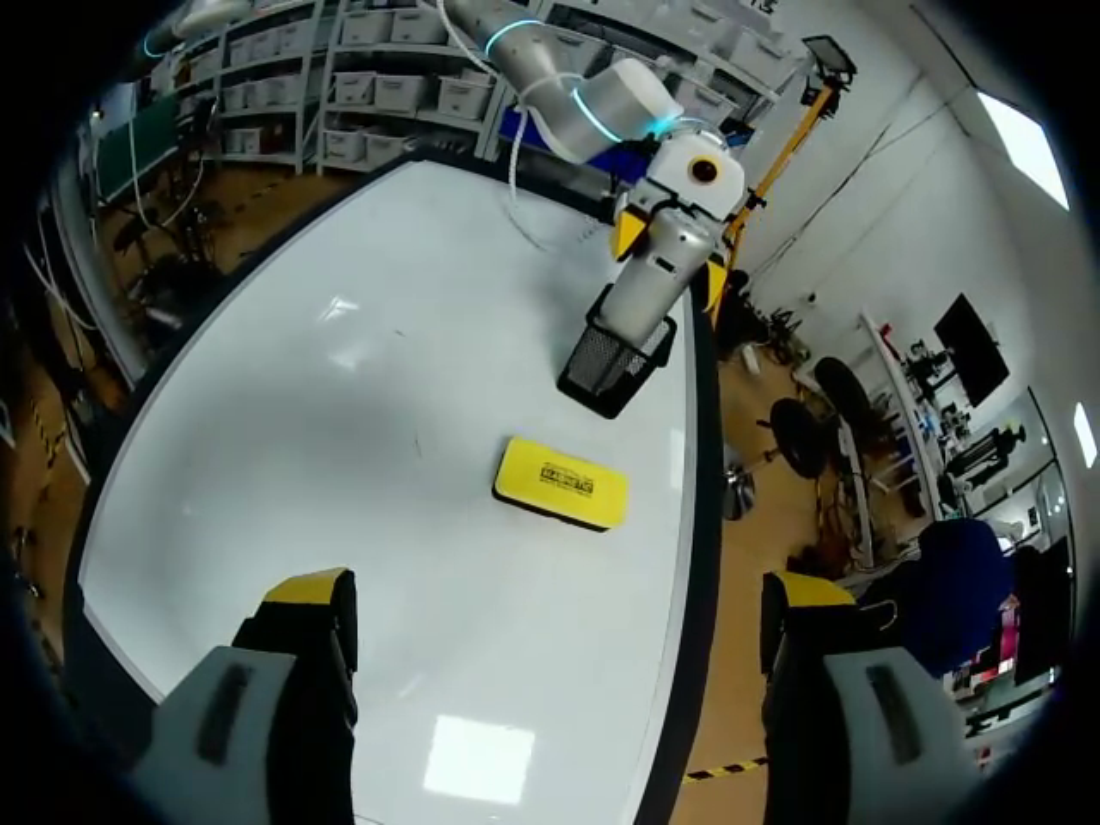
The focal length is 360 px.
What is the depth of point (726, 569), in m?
1.28
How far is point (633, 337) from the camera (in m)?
0.29
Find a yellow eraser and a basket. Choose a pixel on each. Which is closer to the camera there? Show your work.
Yellow eraser: pixel (540, 480), depth ≈ 28.7 cm
Basket: pixel (605, 373), depth ≈ 33.1 cm
Compare the depths: 28.7 < 33.1
Answer: yellow eraser
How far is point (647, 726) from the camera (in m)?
0.23
